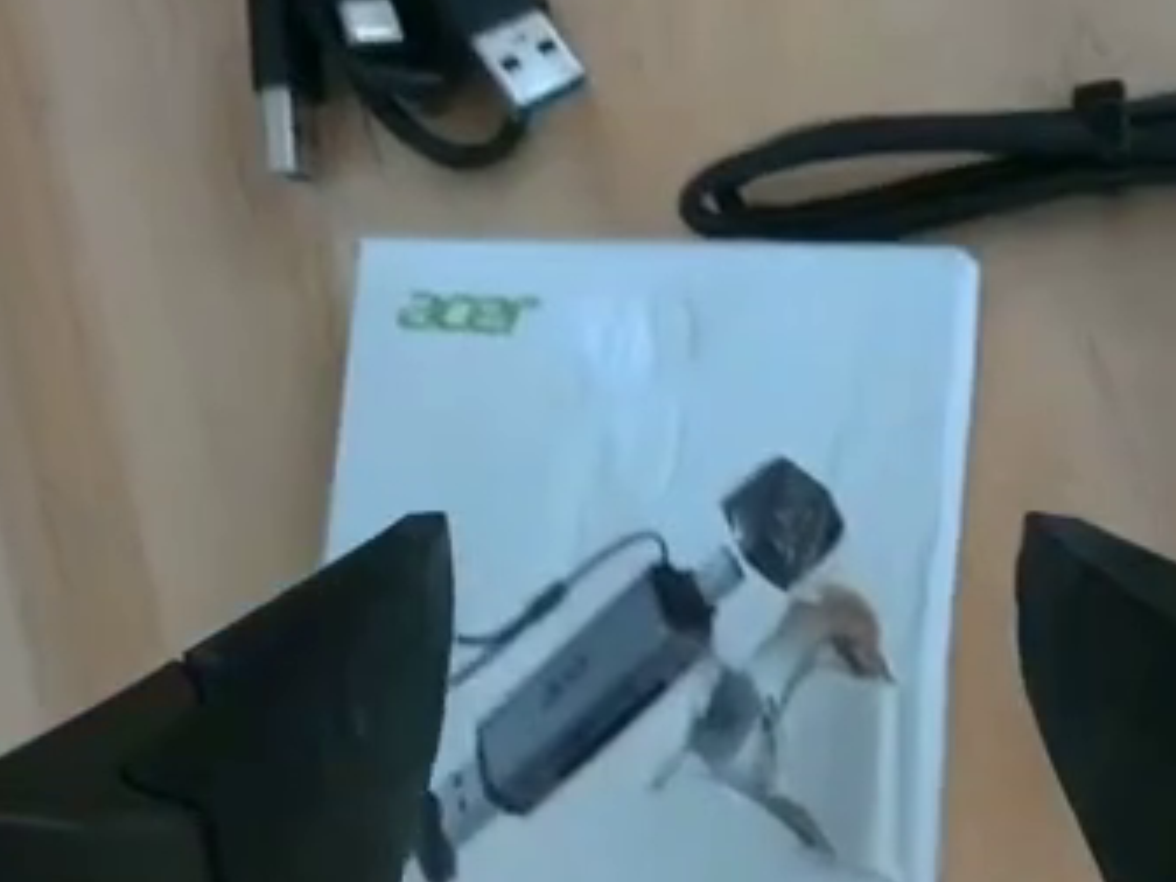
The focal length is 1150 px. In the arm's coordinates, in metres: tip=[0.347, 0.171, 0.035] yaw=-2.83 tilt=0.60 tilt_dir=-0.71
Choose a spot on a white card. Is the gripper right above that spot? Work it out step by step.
White card: at (649, 579)
Going straight down, the gripper lands at: (820, 572)
Offset right in the picture ≈ -0.020 m
Offset up in the picture ≈ -0.001 m
Picture right, in the arm's axes = (cos(yaw), sin(yaw)) = (cos(-2.83), sin(-2.83)) = (-0.952, -0.307)
Picture up, in the arm's axes = (-sin(yaw), cos(yaw)) = (0.307, -0.952)
Move = offset right · picture right + offset up · picture up = -0.020 · (-0.952, -0.307) + (-0.001) · (0.307, -0.952) = (0.019, 0.007) m
Target = tip + move = (0.347, 0.171) + (0.019, 0.007) = (0.366, 0.178) m
Distance to move = √(0.019² + 0.007²) = 0.02025 m
Lined up (within 0.02 m)? 0.02025 ≥ 0.02, so no
